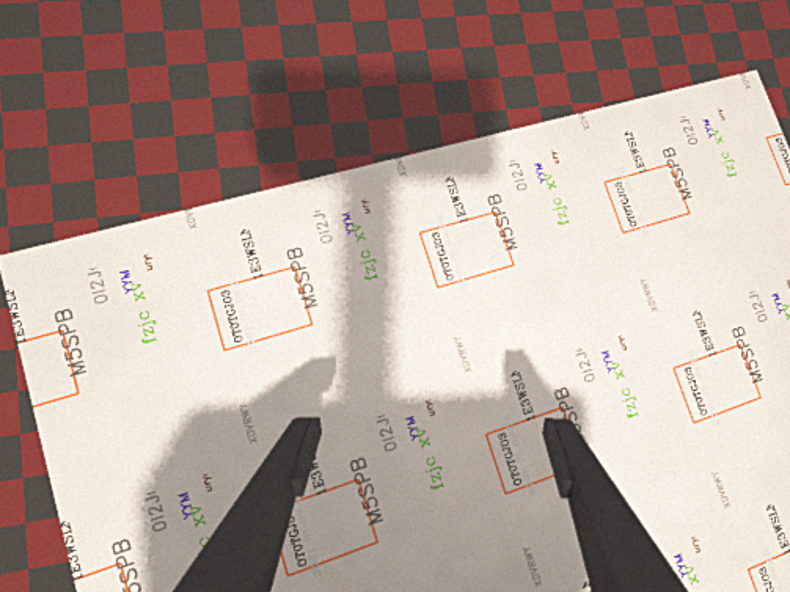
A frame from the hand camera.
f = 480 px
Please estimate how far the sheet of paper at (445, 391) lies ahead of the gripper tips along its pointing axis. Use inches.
about 1.6 inches

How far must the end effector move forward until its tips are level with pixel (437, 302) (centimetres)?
about 6.1 centimetres

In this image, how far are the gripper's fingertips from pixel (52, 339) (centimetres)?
about 12.9 centimetres

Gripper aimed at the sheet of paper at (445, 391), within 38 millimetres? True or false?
true

